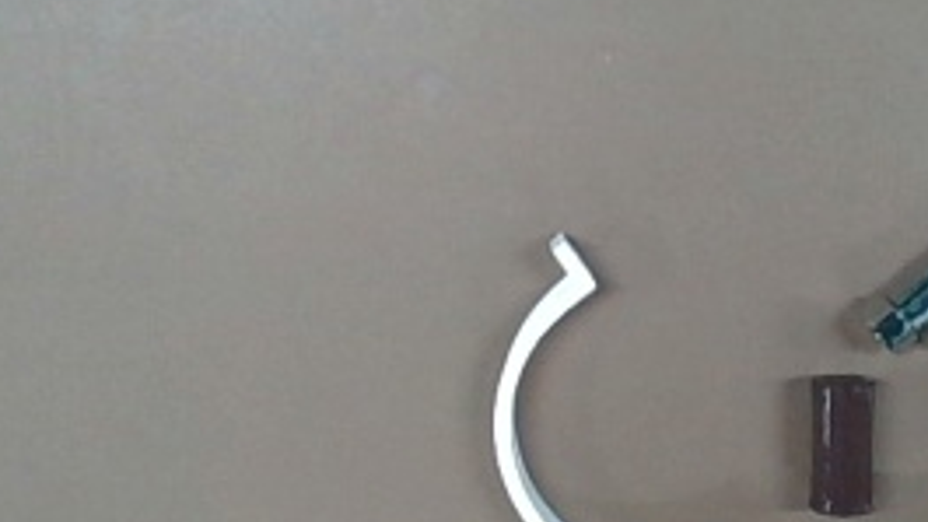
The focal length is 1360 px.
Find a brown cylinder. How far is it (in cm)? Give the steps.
Position in the image: (842, 404)
Endpoints: (842, 376), (842, 516)
Size in the image = 516 - 376 = 140 px
True size ~ 6.4 cm
Depth = focal length * true size / size in the image = 1360 * 6.4 / 140 = 62.2 cm
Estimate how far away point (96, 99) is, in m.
0.630
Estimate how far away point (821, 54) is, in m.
0.608
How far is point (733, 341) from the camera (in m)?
0.632
